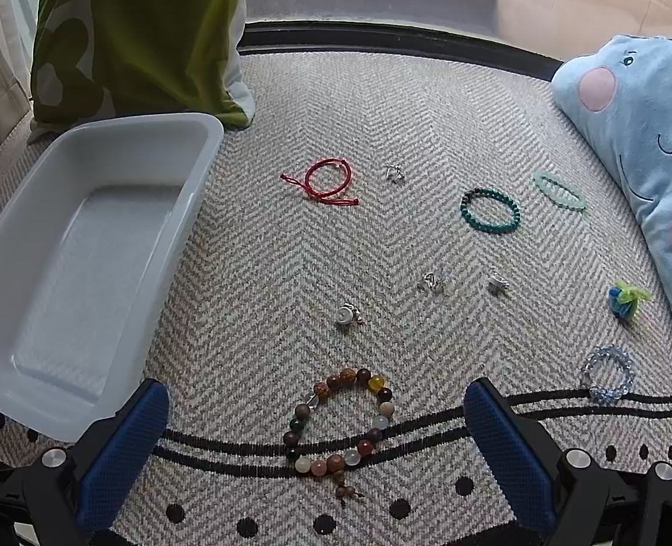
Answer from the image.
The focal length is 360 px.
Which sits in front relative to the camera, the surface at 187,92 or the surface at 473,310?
The surface at 473,310.
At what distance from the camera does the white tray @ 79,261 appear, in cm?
28.9 cm.
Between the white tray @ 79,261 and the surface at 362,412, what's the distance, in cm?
29.1 cm.
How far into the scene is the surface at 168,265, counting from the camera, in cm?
21.3 cm.
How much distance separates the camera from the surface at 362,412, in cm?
23.4 cm.
